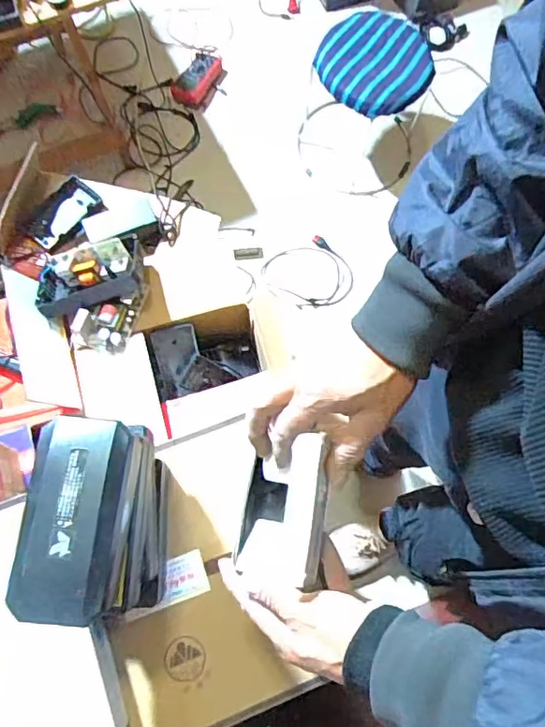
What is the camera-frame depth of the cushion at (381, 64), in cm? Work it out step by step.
Opposite edges: (312, 64), (434, 64)
Physical size parallel to the image plane ~ 30.8 cm
Size in pixels = 434 - 312 = 122 px
Focal length ~ 530 px
Depth = focal length * physical size / size in pixels = 530 * 30.8 / 122 = 133.8 cm
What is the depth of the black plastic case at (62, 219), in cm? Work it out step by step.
Opposite edges: (34, 241), (92, 188)
Physical size parallel to the image plane ~ 17.4 cm
Size in pixels = sqrt((92 - 34)**2 + (241 - 188)**2) = 79 px
Depth = focal length * physical size / size in pixels = 530 * 17.4 / 79 = 116.7 cm
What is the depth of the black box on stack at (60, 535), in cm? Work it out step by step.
Opposite edges: (89, 418), (49, 625)
Physical size parallel to the image plane ~ 17.7 cm
Size in pixels = sqrt((89 - 49)**2 + (625 - 418)**2) = 211 px
Depth = focal length * physical size / size in pixels = 530 * 17.7 / 211 = 44.5 cm
